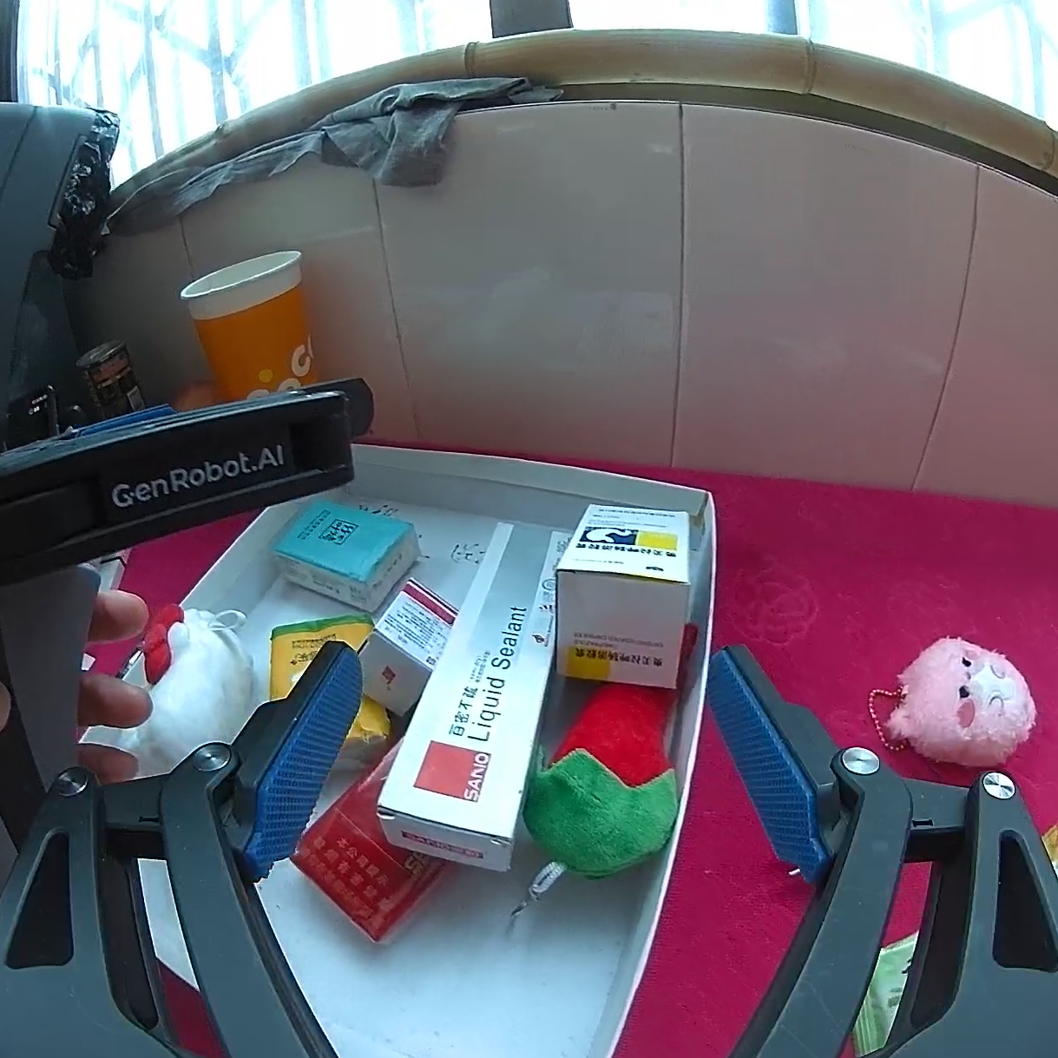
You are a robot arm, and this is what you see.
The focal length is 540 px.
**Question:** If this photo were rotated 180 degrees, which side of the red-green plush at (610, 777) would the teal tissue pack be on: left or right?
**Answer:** right

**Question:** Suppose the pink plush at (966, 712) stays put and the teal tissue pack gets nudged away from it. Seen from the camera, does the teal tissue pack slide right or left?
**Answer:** left

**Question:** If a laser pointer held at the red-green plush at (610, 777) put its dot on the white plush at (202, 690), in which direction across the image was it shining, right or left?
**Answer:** left

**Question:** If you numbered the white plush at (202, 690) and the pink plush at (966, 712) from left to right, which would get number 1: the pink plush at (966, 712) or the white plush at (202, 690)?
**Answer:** the white plush

